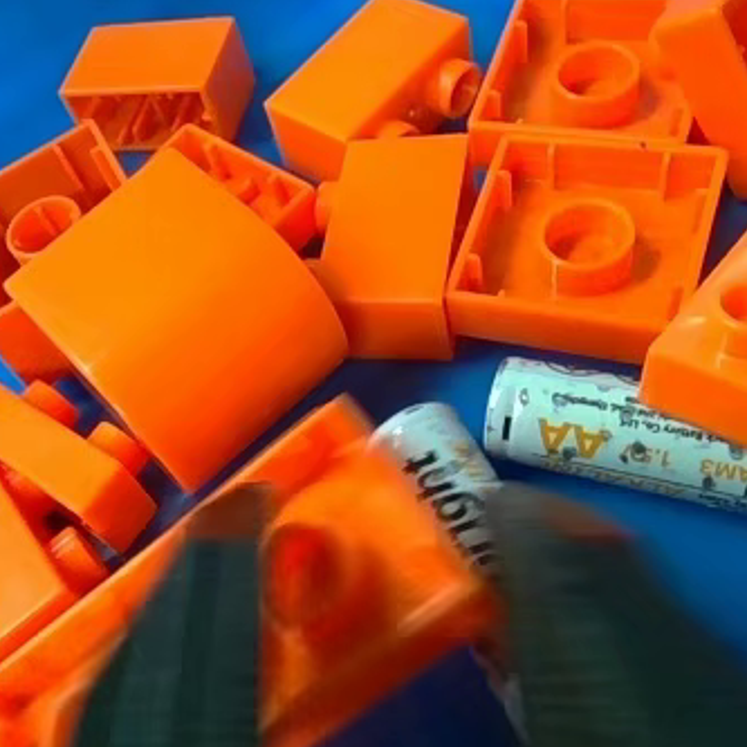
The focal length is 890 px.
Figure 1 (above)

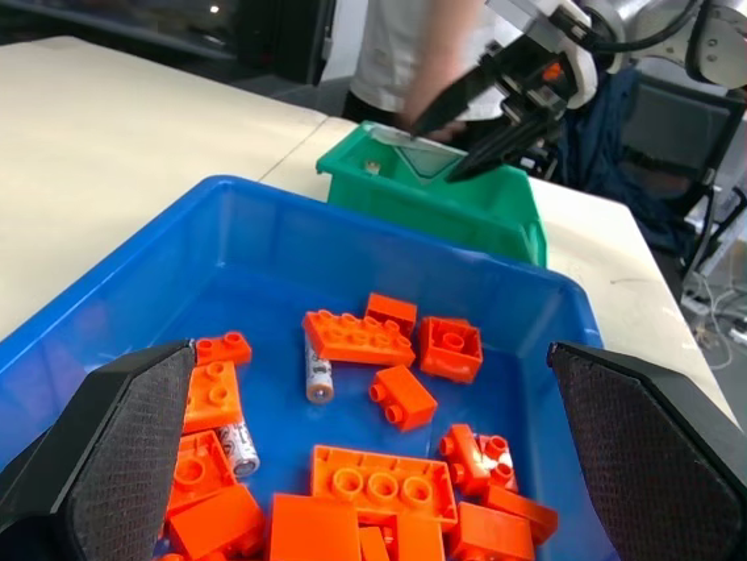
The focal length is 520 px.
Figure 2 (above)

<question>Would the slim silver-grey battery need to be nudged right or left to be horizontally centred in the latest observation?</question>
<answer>right</answer>
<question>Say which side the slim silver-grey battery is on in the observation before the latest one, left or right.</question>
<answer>right</answer>
